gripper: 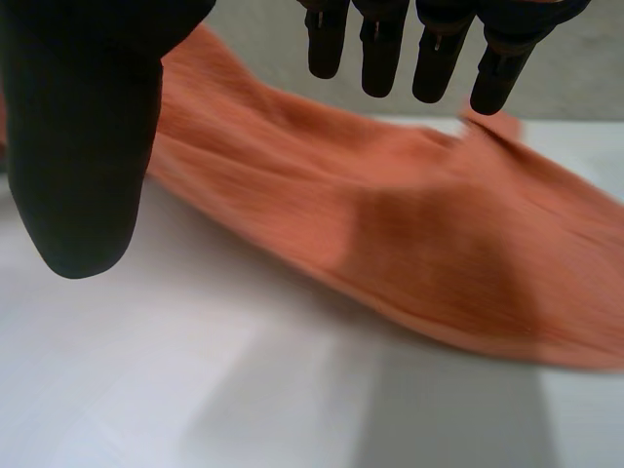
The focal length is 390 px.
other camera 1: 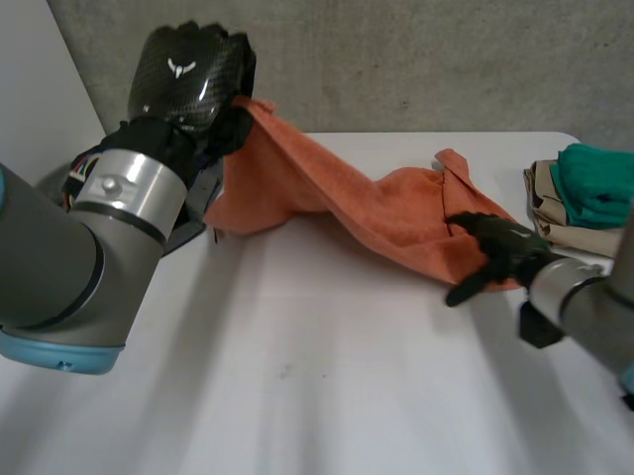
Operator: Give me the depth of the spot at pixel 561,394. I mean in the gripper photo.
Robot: 0.185 metres
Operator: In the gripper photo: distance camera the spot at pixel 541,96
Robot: 0.570 metres
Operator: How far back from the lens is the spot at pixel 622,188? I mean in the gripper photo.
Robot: 0.328 metres
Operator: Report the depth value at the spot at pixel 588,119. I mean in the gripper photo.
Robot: 0.562 metres
